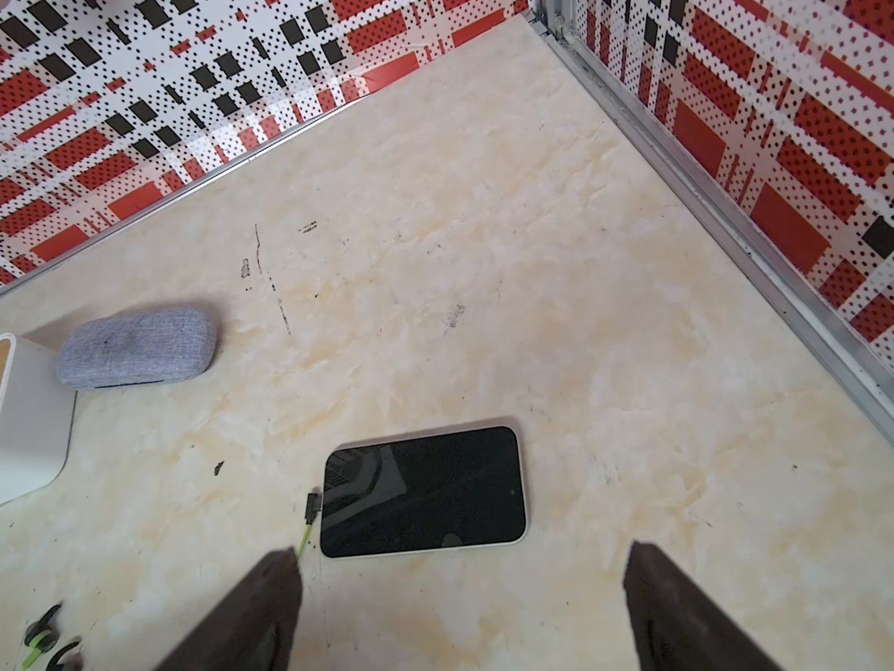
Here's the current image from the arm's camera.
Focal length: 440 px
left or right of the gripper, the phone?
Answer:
left
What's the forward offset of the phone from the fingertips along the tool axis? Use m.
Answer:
0.165
